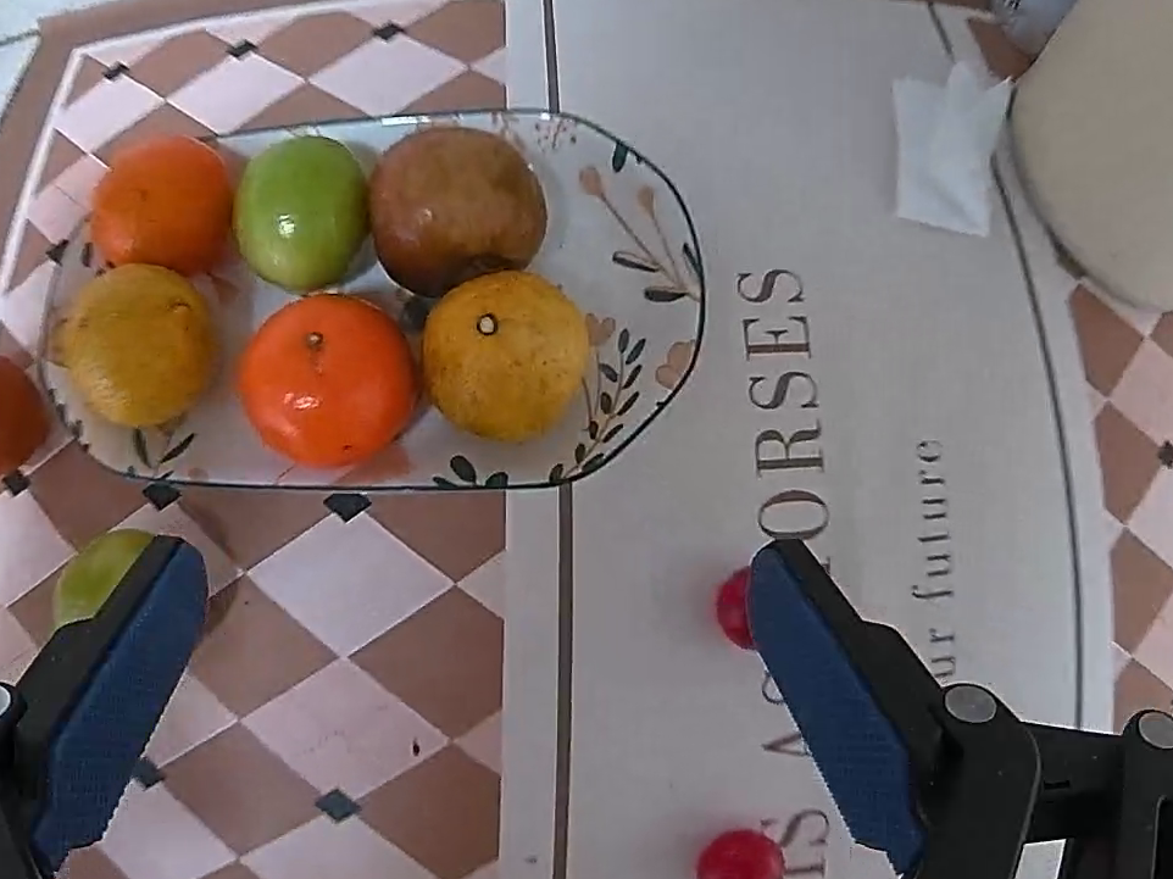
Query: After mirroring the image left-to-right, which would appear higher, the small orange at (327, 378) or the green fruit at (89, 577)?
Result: the small orange
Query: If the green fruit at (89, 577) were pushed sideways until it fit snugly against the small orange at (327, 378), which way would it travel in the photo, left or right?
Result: right
